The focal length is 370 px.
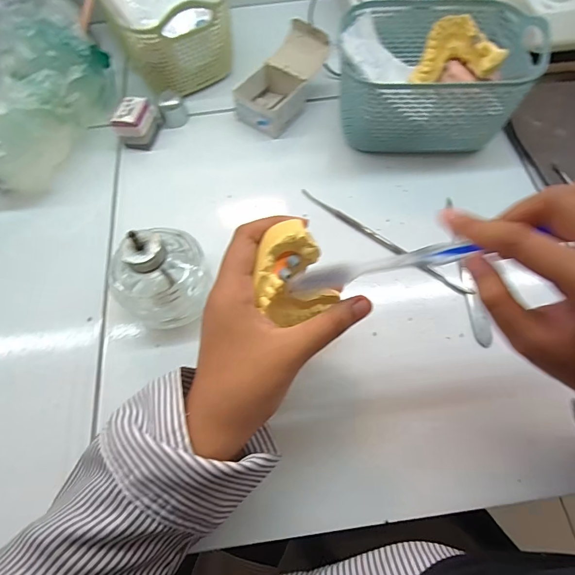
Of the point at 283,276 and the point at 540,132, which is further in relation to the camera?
the point at 540,132

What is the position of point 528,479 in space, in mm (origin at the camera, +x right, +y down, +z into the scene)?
(162, 130, 252)

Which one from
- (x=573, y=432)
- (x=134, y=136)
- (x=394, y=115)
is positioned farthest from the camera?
(x=134, y=136)

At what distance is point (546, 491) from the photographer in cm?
24.7

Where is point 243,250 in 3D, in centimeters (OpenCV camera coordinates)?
(-2.6, -2.2, 21.8)

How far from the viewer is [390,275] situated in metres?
0.315

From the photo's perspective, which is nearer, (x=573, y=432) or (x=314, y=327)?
(x=314, y=327)

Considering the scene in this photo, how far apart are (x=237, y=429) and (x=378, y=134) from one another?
294 mm

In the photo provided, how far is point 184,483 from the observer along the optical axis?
7.22 inches

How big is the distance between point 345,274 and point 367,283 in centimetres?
10.8

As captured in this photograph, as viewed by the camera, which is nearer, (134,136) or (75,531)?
(75,531)

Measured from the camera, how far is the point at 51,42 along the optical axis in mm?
324

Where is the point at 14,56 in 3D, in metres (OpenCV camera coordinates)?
(-0.236, -0.200, 0.323)

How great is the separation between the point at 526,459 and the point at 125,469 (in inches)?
10.13

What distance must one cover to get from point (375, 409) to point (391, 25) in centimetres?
43.4

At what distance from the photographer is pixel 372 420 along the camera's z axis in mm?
275

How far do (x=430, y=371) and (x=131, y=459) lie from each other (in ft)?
0.710

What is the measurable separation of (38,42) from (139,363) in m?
0.291

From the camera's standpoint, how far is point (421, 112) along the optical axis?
1.057ft

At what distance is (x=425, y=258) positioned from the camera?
208mm

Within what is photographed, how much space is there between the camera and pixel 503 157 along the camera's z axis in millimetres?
367

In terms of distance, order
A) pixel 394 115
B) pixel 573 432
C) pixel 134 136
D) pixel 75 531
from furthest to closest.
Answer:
pixel 134 136 > pixel 394 115 > pixel 573 432 > pixel 75 531

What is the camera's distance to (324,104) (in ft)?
1.298
